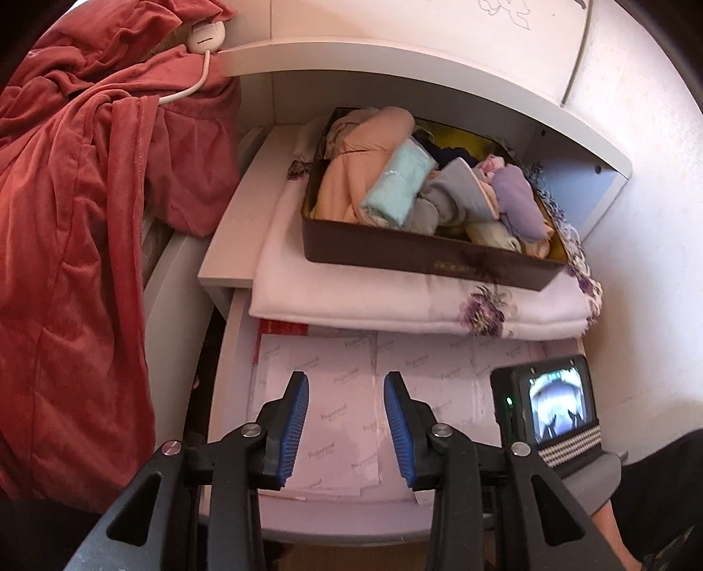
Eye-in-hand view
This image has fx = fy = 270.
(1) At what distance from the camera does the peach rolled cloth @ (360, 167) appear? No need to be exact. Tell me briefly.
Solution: 0.23 metres or so.
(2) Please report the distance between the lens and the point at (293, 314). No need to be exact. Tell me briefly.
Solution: About 0.23 metres from the camera.
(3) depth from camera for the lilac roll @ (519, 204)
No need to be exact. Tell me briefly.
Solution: 0.20 metres from the camera.
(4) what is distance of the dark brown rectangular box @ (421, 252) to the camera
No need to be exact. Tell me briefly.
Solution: Somewhere near 0.22 metres.
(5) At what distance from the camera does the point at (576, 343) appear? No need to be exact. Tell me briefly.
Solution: Somewhere near 0.28 metres.
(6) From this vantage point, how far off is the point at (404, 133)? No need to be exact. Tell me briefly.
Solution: Looks like 0.24 metres.
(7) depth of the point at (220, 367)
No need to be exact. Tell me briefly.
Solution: 0.23 metres.
